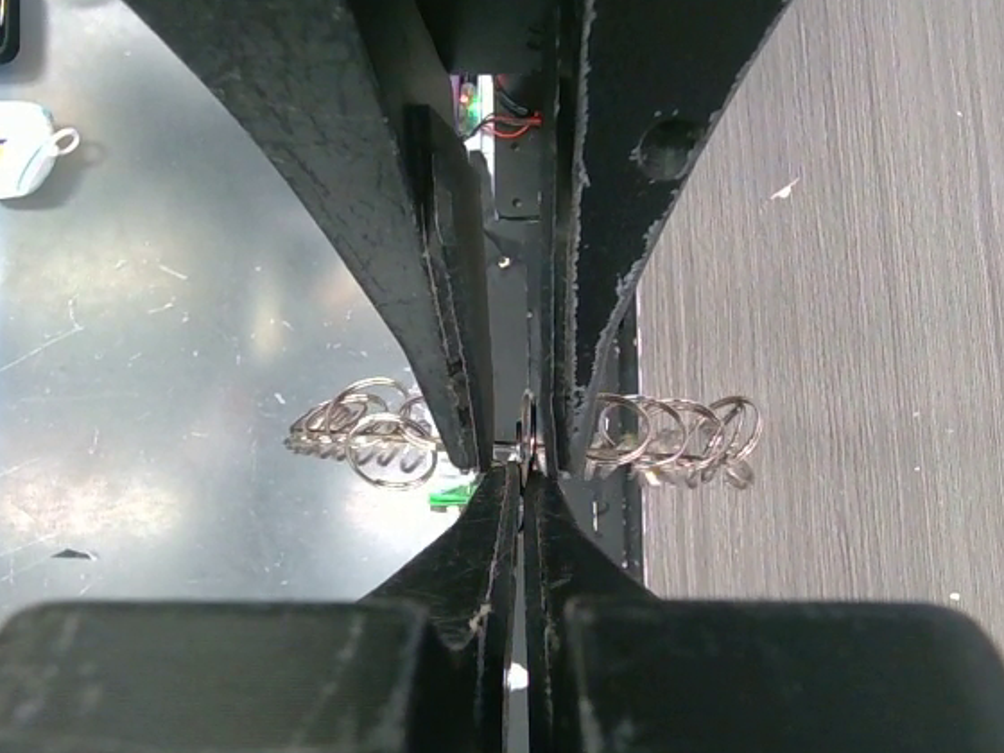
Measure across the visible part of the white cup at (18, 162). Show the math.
Physical span ≈ 6.4 cm
Edges: (18, 103), (18, 196)
Span in pixels = 196 - 103 = 93 px
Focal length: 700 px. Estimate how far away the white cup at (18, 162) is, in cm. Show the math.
Depth = focal length · physical span / span in pixels = 700 · 6.4 / 93 = 48.2 cm
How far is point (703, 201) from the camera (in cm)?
46.5
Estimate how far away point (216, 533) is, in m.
0.46
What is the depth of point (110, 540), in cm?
46.7
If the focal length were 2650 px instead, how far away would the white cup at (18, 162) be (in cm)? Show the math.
Depth = focal length · physical span / span in pixels = 2650 · 6.4 / 93 = 182.4 cm
